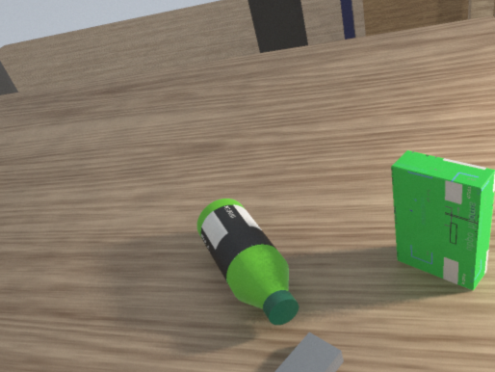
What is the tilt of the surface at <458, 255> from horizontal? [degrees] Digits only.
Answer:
90
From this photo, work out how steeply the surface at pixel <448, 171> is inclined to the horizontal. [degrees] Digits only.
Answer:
0
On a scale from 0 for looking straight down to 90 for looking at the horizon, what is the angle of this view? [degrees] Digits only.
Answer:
56
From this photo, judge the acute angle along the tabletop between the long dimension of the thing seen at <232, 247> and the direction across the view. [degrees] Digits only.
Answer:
66
